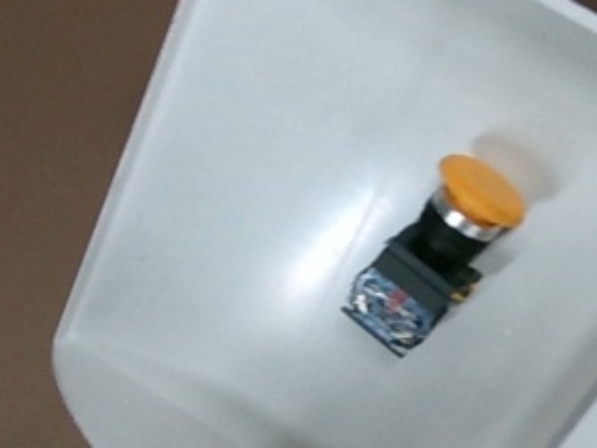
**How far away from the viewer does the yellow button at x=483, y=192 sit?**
310 mm

